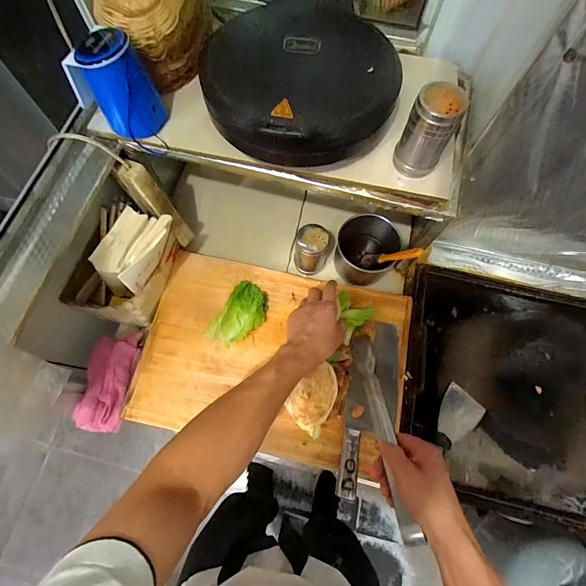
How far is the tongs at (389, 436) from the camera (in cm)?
47.5
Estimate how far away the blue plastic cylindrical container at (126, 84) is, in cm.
47.5
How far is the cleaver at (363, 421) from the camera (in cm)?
59.5
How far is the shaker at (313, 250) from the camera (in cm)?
65.9
